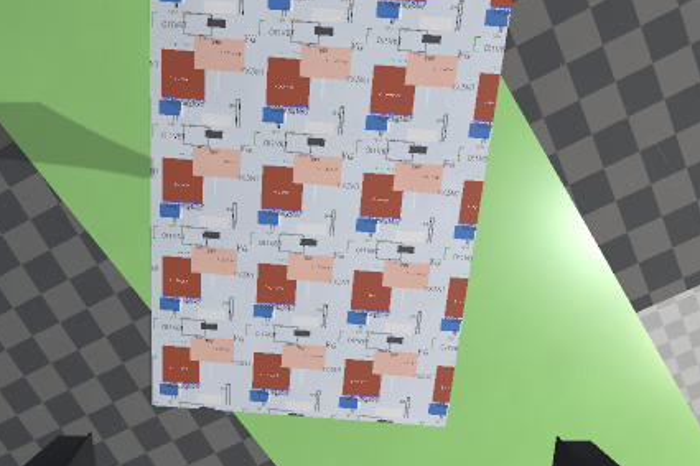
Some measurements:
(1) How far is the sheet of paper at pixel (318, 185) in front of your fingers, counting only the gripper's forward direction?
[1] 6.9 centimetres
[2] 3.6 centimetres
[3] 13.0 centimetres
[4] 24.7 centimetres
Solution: [4] 24.7 centimetres
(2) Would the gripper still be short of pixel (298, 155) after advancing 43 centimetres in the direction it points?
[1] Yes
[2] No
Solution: [2] No
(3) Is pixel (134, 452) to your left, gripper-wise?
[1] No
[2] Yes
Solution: [2] Yes
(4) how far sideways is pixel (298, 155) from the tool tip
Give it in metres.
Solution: left: 0.015 metres
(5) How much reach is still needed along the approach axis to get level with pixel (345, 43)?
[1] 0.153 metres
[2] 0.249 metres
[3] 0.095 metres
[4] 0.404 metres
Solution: [2] 0.249 metres
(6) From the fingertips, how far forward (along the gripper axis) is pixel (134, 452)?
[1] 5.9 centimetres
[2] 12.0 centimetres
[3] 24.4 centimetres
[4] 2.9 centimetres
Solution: [3] 24.4 centimetres
